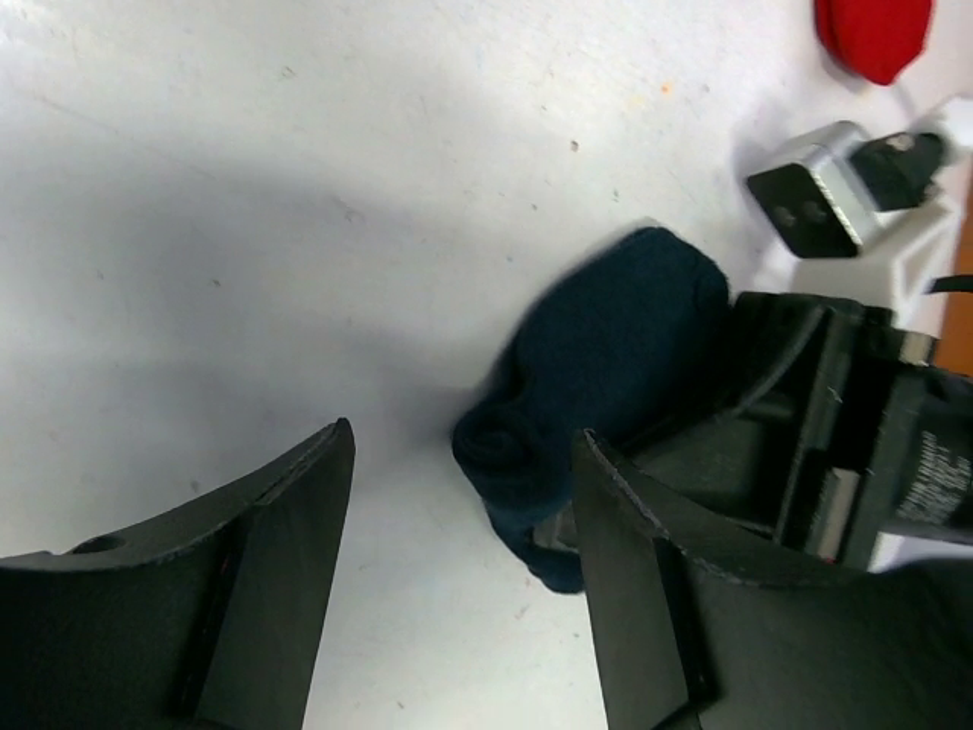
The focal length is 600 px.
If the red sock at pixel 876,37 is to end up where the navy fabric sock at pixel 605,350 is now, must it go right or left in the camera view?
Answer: Left.
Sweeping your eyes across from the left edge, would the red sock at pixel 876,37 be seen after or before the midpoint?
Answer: After.
